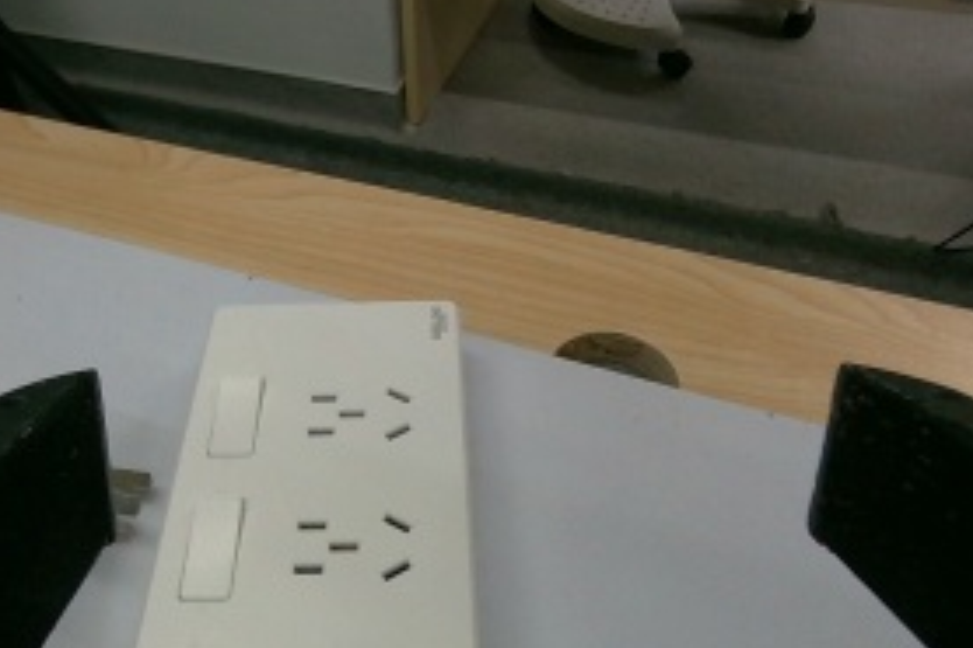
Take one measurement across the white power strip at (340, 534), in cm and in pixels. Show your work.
True size: about 8.2 cm
Edges: (166, 534), (467, 534)
Size in the image = 467 - 166 = 301 px
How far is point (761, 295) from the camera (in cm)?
32.4
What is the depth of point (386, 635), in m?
0.188
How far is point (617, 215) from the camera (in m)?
1.328
